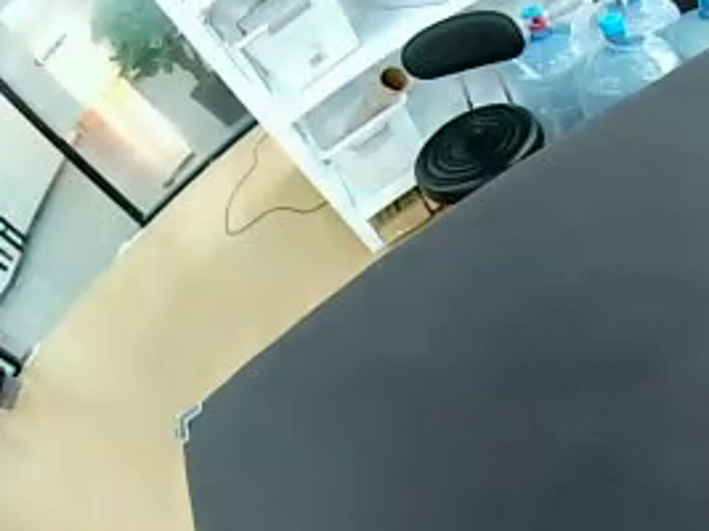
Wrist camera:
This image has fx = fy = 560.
Range to point x=434, y=197? -> Approximately 1.24m
What's the depth of point x=670, y=43 in this frame? -> Approximately 1.15m
Point x=224, y=412 — depth? -> Approximately 0.52m
Between point x=261, y=465 and point x=519, y=139, how much farther out is the latter? -> Approximately 0.76m
